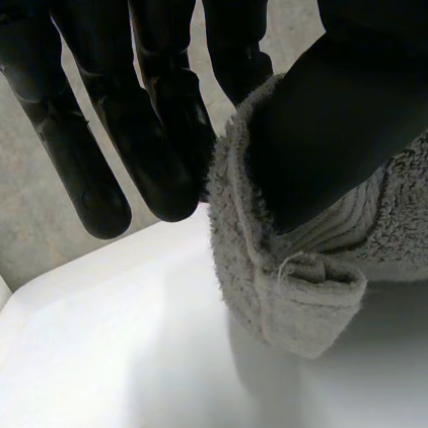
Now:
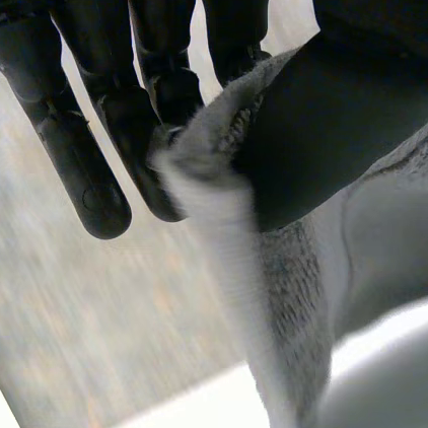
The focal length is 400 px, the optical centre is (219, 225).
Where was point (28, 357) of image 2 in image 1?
out of view
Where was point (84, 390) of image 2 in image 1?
[42, 223]
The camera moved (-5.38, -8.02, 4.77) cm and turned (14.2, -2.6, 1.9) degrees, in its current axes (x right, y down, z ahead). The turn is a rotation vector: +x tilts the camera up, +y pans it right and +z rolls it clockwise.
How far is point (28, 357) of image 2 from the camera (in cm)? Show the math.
Same point in image 1: out of view, so can't triangulate
Depth ≈ 56.8 cm
